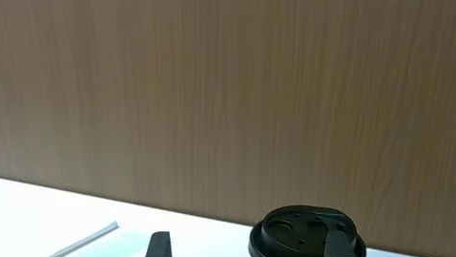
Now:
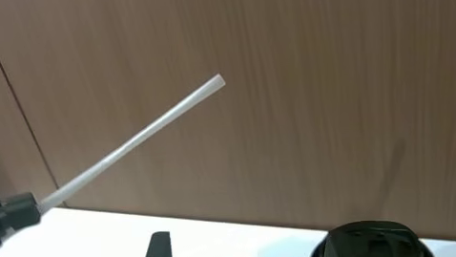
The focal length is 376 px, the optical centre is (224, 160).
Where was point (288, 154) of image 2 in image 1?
[234, 146]
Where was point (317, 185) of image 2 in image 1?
[255, 181]
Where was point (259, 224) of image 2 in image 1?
[192, 214]
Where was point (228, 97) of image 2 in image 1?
[185, 80]
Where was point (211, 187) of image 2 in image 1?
[149, 171]
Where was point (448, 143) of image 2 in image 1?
[379, 155]
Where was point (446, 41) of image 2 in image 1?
[392, 62]
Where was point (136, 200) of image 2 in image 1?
[64, 175]
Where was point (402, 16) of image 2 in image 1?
[359, 32]
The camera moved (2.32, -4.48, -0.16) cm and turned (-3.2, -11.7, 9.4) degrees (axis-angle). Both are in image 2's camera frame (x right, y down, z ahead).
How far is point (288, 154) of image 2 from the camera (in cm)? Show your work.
Match in image 1: (234, 146)
Lens distortion: small
Without the rotation = (234, 146) rotated by (3.2, 11.7, -9.4) degrees = (308, 116)
Parallax in y = 116 − 154 = -38 px
Pixels from centre = 116 − 160 = -44 px
Depth = (focal length × move down − pixels from centre × move ahead) ÷ parallax = (376 × (-4.48) − (-44) × (-0.16)) ÷ (-38) = (-1684.48 − 7.04) ÷ (-38) = -1691.52 ÷ (-38) = 44.5 cm
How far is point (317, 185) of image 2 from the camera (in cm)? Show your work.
Match in image 1: (255, 181)
Lens distortion: small
Without the rotation = (255, 181) rotated by (3.2, 11.7, -9.4) degrees = (336, 148)
Parallax in y = 148 − 185 = -37 px
Pixels from centre = 148 − 160 = -12 px
Depth = (focal length × move down − pixels from centre × move ahead) ÷ parallax = (376 × (-4.48) − (-12) × (-0.16)) ÷ (-37) = (-1684.48 − 1.92) ÷ (-37) = -1686.4 ÷ (-37) = 45.6 cm
